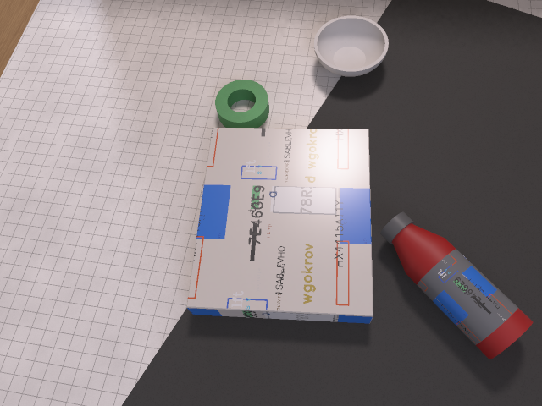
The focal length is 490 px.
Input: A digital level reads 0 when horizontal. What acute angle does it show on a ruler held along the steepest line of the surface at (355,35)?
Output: Approximately 44 degrees
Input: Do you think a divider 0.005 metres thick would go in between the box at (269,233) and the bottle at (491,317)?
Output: Yep
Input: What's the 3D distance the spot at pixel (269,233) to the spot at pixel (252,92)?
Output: Approximately 0.177 metres
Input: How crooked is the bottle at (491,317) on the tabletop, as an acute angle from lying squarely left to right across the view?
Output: Approximately 52 degrees
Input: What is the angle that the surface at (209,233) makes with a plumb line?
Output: Approximately 90 degrees
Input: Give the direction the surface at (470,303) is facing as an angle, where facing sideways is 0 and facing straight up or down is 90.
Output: Approximately 64 degrees
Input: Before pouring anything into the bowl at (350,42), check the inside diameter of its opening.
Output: Approximately 0.076 metres
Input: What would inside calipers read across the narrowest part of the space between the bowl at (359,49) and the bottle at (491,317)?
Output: Approximately 0.173 metres
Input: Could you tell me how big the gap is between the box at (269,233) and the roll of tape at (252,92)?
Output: Approximately 0.014 metres
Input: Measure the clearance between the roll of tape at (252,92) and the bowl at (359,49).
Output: Approximately 0.069 metres
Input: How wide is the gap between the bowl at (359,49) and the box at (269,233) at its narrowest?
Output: Approximately 0.075 metres
